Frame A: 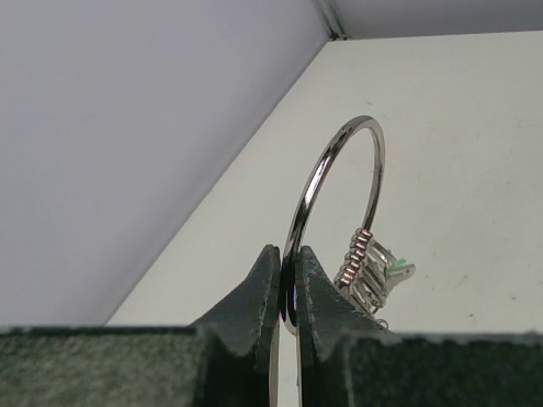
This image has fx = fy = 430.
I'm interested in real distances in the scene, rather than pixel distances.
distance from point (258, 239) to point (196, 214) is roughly 0.162 m
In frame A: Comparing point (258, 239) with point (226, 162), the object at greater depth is point (226, 162).
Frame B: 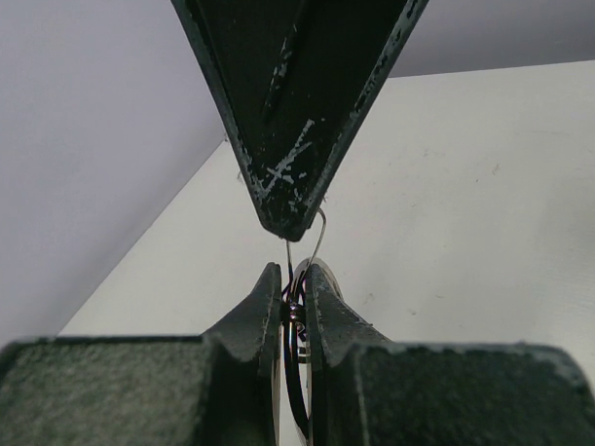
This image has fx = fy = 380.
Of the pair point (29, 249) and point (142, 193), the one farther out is point (142, 193).
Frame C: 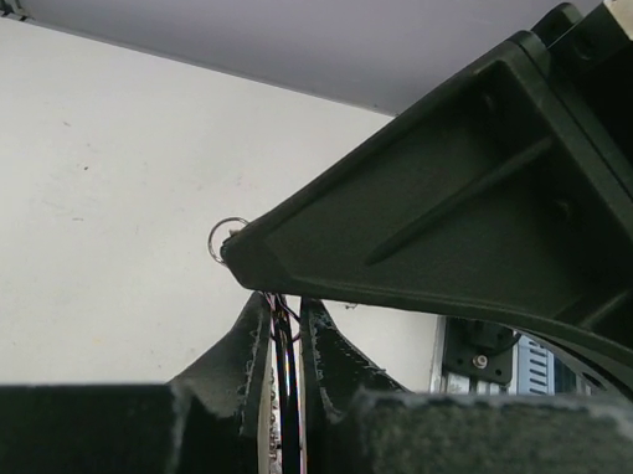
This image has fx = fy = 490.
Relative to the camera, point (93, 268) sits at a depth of 0.504 m.
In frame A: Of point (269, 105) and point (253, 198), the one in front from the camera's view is point (253, 198).
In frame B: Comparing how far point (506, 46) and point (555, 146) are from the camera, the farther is point (506, 46).
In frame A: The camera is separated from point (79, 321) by 0.691 m.
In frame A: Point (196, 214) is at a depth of 0.746 m.
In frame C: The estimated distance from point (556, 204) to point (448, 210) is 0.026 m.
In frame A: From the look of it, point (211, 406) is 0.034 m from the camera.
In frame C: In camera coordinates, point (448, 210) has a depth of 0.113 m.
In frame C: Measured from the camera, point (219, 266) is 0.527 m away.
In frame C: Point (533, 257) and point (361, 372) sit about 0.056 m from each other.
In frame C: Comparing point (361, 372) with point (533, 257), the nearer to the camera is point (361, 372).
